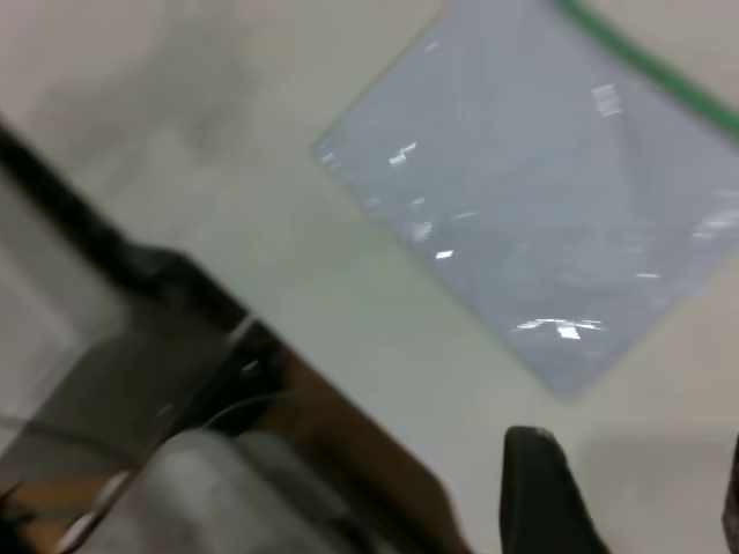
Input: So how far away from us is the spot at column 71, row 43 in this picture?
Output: 30 in
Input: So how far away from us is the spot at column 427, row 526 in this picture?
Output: 51 in
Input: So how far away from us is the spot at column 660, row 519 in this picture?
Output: 20 in
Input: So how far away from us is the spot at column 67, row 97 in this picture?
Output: 29 in
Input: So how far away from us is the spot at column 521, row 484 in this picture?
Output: 4 in
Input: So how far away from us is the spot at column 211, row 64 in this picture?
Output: 27 in
